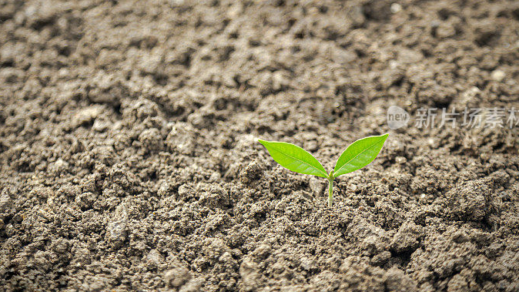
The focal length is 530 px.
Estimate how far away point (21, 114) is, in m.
0.343
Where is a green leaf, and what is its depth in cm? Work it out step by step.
Location: (294, 158)
Edges: (258, 140), (328, 175)
Span in the image = √((328 − 258)² + (175 − 140)²) = 78 px
Physical span ≈ 4.2 cm
Depth = focal length × physical span ÷ span in the image = 530 × 4.2 ÷ 78 = 28.5 cm
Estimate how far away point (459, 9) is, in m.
0.391
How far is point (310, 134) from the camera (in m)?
0.329
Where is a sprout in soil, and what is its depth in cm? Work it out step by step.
Location: (315, 167)
Edges: (273, 159), (376, 155)
Span in the image = √((376 − 273)² + (159 − 155)²) = 103 px
Physical span ≈ 5.5 cm
Depth = focal length × physical span ÷ span in the image = 530 × 5.5 ÷ 103 = 28.3 cm
